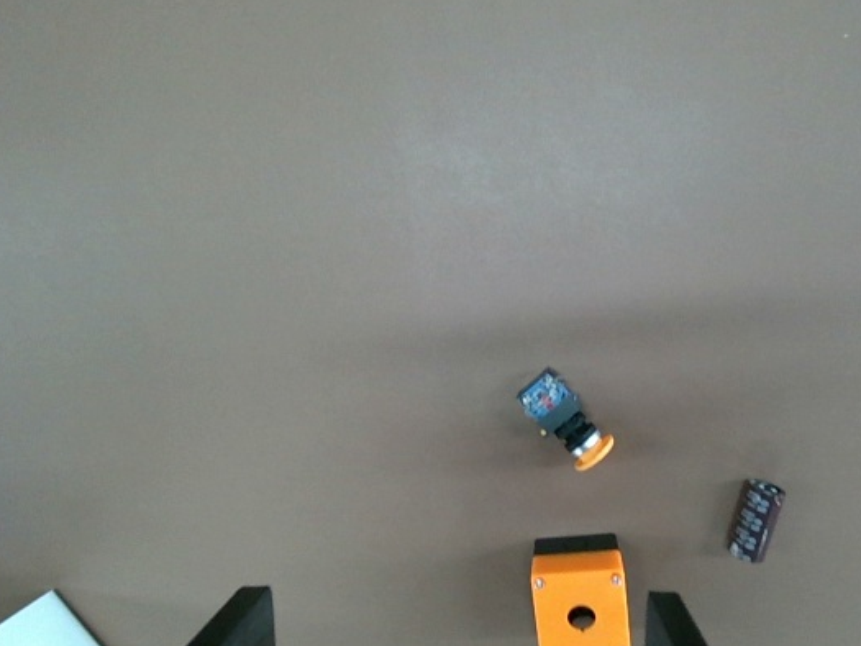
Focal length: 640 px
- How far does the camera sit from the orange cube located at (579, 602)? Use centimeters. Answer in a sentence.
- Along the camera's viewing axis, the orange cube located at (579, 602) is 49 cm out.
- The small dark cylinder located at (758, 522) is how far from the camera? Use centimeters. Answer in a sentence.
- The range from the camera to the small dark cylinder located at (758, 522) is 50 cm.
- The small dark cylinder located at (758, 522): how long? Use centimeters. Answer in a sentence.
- At full length, the small dark cylinder located at (758, 522) measures close to 7 cm.
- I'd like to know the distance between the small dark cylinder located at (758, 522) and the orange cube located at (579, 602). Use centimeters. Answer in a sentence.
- A string stretched from the small dark cylinder located at (758, 522) to the orange cube located at (579, 602) would measure 15 cm.
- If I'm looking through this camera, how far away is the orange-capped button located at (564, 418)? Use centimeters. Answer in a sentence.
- The orange-capped button located at (564, 418) has a depth from the camera of 49 cm.
